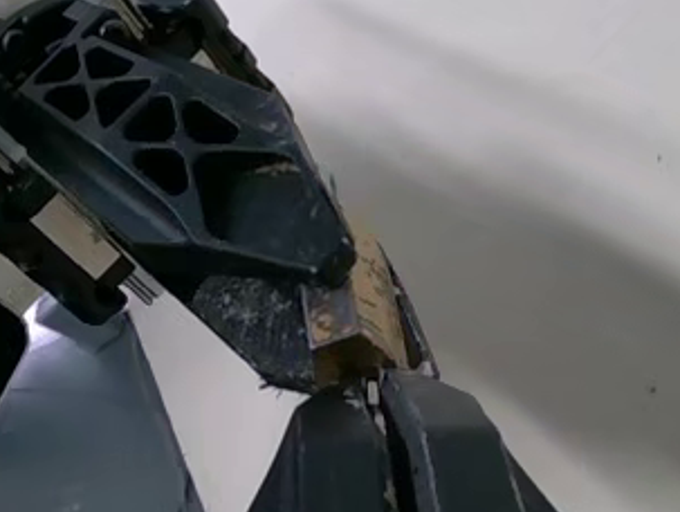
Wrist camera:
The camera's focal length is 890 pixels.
**What depth does the camera see the spot at (353,90) at?
1) 87 mm
2) 606 mm
3) 317 mm
4) 166 mm**
3

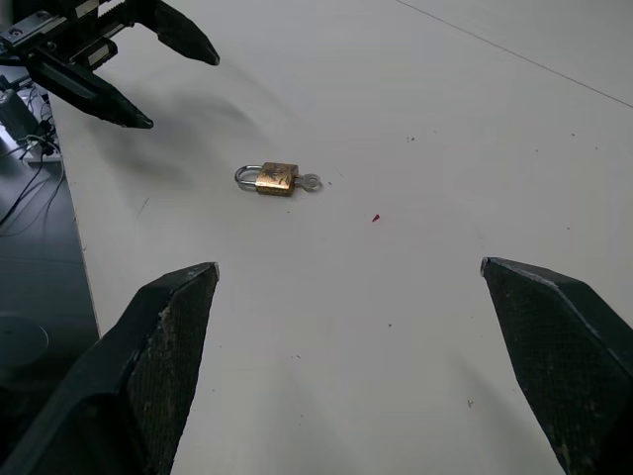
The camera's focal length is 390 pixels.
**What depth does the camera see the spot at (104,212) at?
1) 249 mm
2) 392 mm
3) 100 mm
4) 158 mm**
1

